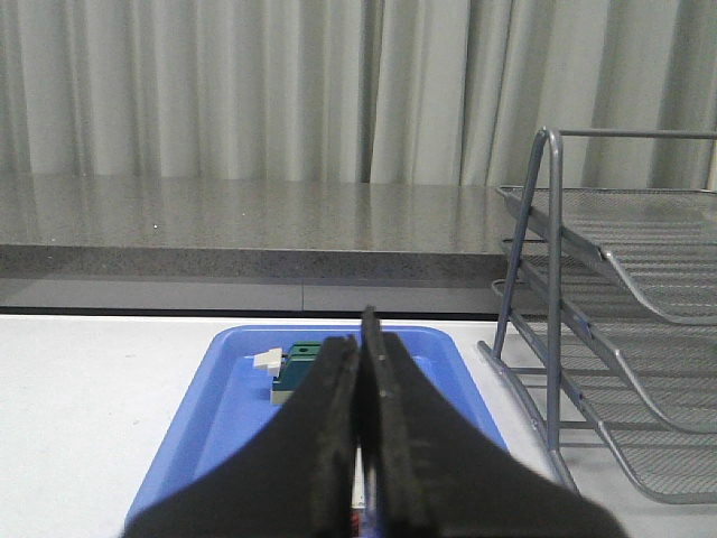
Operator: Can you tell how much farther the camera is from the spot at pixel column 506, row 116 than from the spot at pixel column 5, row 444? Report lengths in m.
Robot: 0.867
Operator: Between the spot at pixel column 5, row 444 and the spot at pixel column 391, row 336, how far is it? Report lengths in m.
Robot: 0.482
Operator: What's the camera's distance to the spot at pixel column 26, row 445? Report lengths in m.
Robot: 0.459
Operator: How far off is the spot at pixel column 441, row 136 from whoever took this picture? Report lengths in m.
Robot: 1.338
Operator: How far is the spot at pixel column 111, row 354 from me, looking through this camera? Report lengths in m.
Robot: 0.620
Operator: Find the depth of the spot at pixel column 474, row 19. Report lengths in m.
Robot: 1.285
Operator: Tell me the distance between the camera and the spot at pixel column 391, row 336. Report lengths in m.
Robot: 0.115
